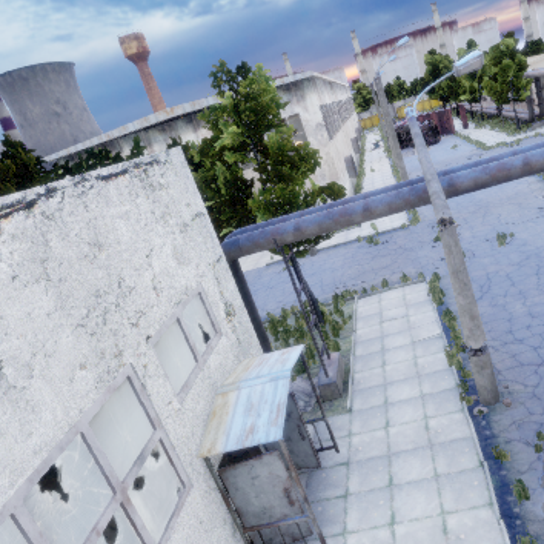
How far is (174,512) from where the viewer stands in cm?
805

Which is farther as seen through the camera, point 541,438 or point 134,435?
point 134,435

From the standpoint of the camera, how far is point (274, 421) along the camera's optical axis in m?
8.84

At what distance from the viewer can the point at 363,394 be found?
14.0 metres

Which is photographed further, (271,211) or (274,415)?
(271,211)

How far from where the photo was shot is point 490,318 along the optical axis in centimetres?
1518

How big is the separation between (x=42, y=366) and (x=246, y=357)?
6.43m

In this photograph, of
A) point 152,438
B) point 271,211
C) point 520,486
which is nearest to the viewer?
point 152,438

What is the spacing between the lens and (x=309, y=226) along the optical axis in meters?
12.8

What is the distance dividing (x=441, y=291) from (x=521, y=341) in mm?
4638

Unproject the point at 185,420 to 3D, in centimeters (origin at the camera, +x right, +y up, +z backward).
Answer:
(-144, -259, -896)

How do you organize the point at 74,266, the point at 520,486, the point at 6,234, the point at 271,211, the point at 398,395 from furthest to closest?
the point at 271,211, the point at 398,395, the point at 520,486, the point at 74,266, the point at 6,234

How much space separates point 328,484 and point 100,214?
761cm

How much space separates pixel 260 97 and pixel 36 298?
1193 centimetres

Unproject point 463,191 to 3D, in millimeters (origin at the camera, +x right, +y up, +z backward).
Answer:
(4822, 2023, -11716)

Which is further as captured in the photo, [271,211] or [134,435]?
[271,211]

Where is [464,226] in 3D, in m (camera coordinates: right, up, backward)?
(10.22, 2.39, -24.63)

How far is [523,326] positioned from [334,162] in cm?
2170

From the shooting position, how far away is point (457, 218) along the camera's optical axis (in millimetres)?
26313

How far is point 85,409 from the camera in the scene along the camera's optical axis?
681 centimetres

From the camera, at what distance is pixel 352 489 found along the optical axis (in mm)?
10795

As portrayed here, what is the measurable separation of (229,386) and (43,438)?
4.53 m

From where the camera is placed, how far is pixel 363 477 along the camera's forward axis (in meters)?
11.0
